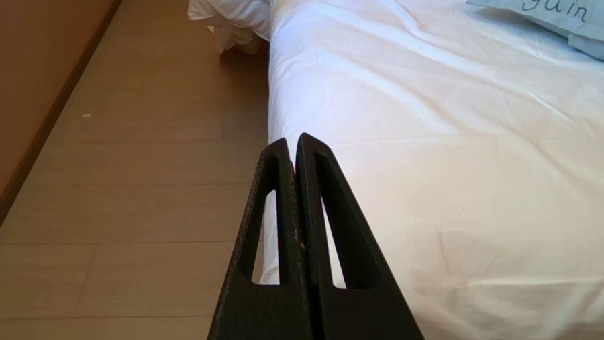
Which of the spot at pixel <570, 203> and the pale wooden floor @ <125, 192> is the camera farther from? That's the pale wooden floor @ <125, 192>.
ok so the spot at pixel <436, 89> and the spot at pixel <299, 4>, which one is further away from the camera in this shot The more distant is the spot at pixel <299, 4>.
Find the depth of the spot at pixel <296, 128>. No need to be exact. 0.49 meters.
